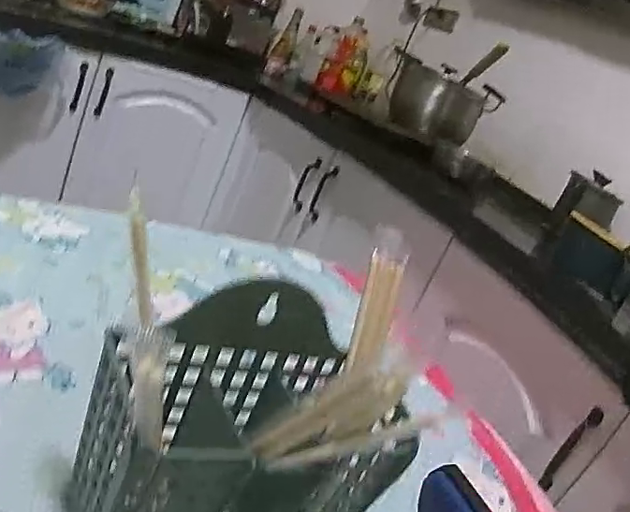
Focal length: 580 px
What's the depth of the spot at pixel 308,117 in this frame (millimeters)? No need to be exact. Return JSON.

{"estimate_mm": 1278}

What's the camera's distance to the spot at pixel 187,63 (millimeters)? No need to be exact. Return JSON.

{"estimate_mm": 1398}

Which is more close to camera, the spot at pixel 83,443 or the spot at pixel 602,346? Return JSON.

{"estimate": "spot at pixel 83,443"}

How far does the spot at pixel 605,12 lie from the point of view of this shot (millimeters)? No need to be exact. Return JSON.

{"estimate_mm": 1272}

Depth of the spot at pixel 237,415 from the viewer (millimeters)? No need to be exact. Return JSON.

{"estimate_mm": 342}

